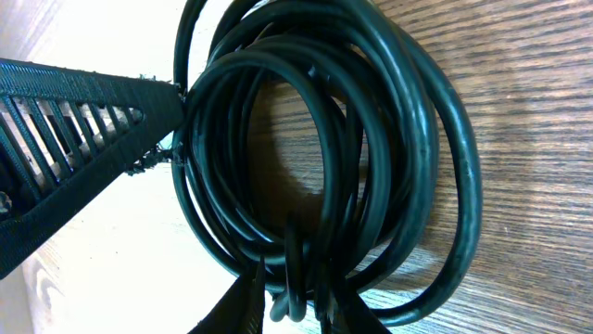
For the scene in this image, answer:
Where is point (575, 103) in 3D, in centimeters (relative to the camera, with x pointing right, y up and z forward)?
(7.0, 1.5, 7.3)

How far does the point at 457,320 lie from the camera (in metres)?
0.097

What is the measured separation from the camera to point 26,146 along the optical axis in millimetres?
92

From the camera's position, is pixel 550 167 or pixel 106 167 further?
pixel 106 167

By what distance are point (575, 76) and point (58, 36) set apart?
39.9 centimetres

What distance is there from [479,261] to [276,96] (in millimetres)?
96

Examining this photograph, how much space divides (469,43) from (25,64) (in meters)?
0.127

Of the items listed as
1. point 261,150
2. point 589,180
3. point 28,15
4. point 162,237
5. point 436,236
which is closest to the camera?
point 589,180

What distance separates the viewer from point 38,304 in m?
0.551

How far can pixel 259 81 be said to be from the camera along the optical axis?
11.8 cm

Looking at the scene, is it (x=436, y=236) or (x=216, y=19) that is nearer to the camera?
(x=436, y=236)

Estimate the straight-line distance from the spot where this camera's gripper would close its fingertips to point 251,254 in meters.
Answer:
0.032

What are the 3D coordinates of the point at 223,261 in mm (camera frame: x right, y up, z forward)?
(-30, -41, 130)

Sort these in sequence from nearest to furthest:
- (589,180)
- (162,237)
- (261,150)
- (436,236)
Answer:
(589,180) < (436,236) < (261,150) < (162,237)

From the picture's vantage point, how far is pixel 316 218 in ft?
0.415

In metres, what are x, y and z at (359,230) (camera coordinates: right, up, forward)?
(0.020, -0.020, 0.093)

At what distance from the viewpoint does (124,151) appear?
0.105 metres

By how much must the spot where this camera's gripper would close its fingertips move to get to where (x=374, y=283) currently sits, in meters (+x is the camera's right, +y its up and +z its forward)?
(0.026, -0.002, 0.000)

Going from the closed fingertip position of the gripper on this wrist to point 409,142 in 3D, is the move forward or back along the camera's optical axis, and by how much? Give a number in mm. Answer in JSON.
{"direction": "back", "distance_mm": 18}

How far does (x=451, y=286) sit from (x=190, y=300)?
174 mm

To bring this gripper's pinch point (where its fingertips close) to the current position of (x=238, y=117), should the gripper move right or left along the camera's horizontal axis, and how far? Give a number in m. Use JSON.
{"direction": "left", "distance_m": 0.023}

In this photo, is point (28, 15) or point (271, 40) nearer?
point (271, 40)

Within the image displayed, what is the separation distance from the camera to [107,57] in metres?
0.237

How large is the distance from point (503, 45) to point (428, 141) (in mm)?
37

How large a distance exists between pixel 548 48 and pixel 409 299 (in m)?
0.086

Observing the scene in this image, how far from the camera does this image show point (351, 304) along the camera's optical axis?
0.065 meters

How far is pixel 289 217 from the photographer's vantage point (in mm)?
113
